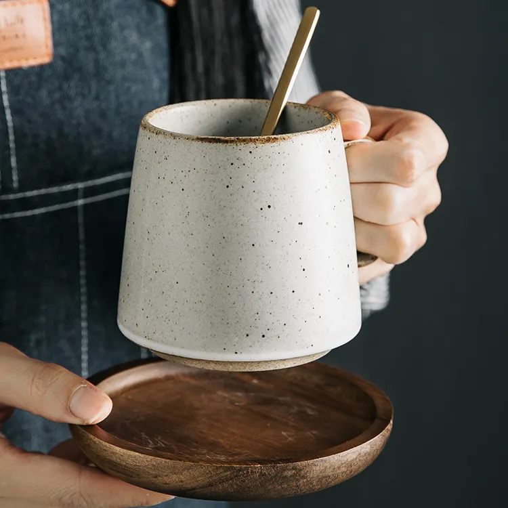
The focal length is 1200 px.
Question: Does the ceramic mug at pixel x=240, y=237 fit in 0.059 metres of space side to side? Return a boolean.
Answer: False

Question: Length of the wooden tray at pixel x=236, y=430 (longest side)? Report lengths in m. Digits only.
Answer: 0.140

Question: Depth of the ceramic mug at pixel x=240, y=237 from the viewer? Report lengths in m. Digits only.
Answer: 0.463

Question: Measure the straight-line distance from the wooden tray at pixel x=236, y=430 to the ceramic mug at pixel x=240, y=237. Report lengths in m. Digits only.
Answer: 0.104

